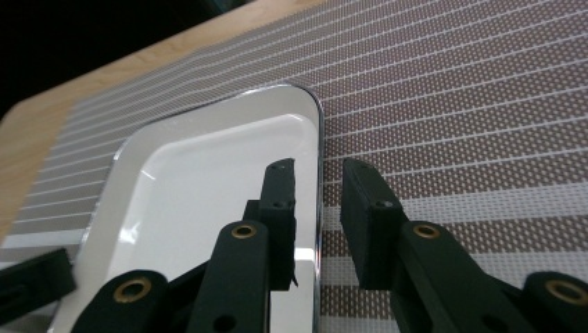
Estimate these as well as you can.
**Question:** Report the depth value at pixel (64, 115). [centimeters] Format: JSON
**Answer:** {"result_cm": 32.5}

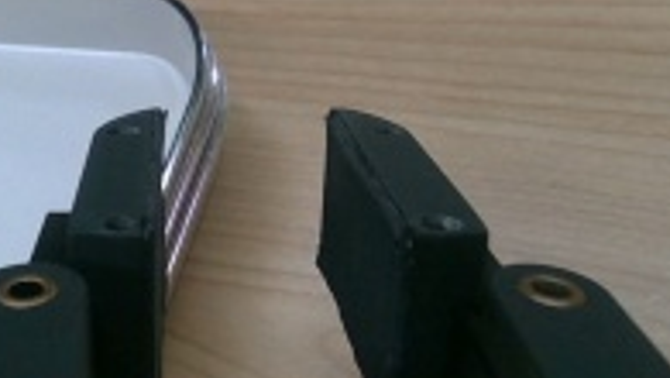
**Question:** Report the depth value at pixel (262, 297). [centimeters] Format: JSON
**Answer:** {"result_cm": 16.1}

